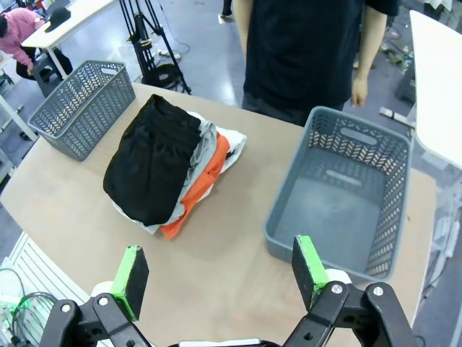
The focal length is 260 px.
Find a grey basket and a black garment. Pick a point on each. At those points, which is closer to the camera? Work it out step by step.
Grey basket: at (71, 105), depth ≈ 75.1 cm
Black garment: at (146, 171), depth ≈ 45.6 cm
Compare the depths: 45.6 < 75.1
Closer to the camera: black garment
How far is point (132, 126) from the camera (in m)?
0.52
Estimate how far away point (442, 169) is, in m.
0.75
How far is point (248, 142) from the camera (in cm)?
63.9
